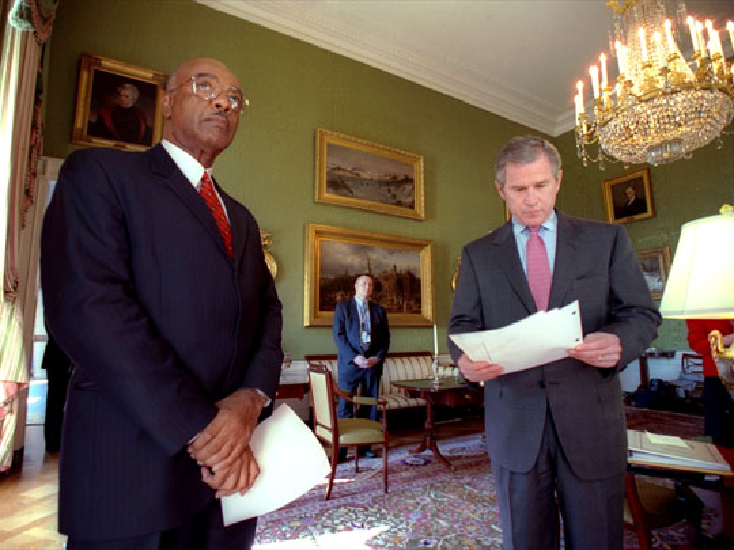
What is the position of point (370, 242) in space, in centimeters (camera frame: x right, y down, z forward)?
(5, -50, 641)

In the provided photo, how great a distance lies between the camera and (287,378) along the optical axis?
530 cm

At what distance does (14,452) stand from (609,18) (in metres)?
9.13

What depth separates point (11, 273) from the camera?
11.5 feet

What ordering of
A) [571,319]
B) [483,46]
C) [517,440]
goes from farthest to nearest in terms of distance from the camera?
[483,46]
[517,440]
[571,319]

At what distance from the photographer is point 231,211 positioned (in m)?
1.25

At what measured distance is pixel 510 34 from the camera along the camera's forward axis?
6.66m

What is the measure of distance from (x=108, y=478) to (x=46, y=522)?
2.89 m

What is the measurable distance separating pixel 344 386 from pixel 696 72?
4.69 meters

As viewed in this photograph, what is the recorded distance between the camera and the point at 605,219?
307 inches

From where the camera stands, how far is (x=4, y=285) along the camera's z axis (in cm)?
337

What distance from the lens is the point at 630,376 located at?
7210mm

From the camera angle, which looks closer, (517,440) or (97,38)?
(517,440)

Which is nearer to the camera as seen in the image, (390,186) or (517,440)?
(517,440)

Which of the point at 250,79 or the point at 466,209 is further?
the point at 466,209

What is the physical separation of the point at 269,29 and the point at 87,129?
2.87 meters

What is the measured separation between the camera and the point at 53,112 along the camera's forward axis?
4.62 metres

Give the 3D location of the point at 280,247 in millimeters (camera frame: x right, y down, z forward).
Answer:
(-1179, -372, 5746)

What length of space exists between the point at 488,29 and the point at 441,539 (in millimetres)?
6852

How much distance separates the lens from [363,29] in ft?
21.3

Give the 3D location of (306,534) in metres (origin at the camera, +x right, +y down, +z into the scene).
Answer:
(-0.40, 1.72, 2.79)

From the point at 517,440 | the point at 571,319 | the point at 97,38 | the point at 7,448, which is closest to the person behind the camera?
the point at 571,319

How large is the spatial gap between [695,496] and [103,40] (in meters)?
6.51
